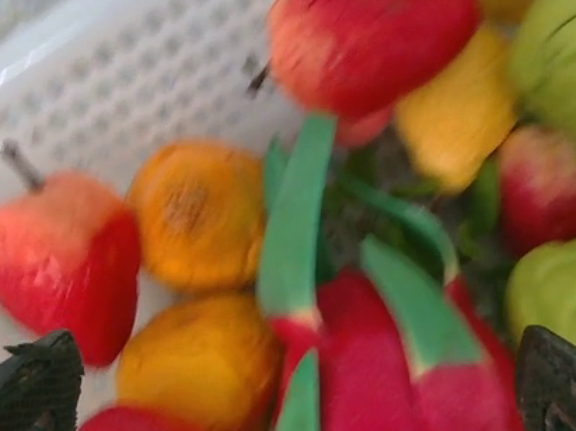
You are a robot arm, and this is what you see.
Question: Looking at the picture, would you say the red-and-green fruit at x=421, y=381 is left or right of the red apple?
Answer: right

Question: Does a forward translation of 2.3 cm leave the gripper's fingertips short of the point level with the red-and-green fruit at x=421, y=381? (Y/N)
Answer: Y

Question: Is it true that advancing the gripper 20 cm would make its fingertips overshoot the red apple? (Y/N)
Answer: Y

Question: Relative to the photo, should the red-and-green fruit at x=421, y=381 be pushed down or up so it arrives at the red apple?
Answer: up

